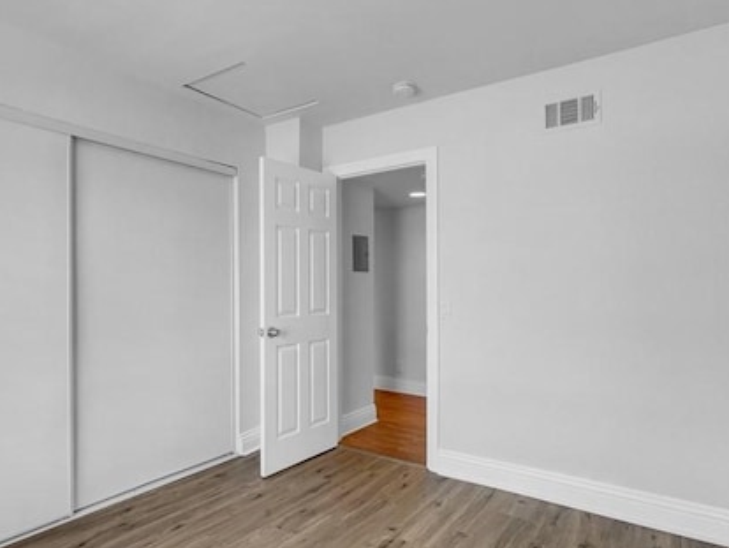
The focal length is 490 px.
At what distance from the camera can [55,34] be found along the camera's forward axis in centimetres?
232

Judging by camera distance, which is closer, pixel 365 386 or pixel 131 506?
pixel 131 506

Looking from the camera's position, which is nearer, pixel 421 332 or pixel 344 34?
pixel 344 34

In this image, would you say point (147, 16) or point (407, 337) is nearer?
point (147, 16)

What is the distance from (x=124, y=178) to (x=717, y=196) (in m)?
3.16

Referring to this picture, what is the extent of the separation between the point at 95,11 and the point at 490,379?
2974 millimetres

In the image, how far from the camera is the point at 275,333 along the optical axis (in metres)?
3.20

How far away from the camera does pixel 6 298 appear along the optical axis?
2.20 meters

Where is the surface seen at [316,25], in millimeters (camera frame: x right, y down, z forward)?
(-254, -1223, 2411)

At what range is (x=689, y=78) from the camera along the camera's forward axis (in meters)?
2.71

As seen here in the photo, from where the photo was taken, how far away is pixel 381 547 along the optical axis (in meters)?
2.40

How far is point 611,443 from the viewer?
2860 mm

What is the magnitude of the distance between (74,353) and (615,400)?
9.69ft

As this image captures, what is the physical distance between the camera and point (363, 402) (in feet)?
14.8

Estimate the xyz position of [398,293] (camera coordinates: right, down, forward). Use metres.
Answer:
(0.37, 0.24, 6.12)

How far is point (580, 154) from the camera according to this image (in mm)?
2969

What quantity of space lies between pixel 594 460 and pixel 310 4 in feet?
9.19

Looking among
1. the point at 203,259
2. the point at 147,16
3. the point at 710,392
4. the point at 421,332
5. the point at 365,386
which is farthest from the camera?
the point at 421,332

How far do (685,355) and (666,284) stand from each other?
1.19 feet

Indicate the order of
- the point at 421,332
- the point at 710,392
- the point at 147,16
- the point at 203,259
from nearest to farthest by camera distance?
the point at 147,16 < the point at 710,392 < the point at 203,259 < the point at 421,332

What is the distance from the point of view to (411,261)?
6081 millimetres

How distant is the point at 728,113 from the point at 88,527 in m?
3.84

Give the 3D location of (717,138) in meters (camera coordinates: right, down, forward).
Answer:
(1.69, -0.66, 2.64)
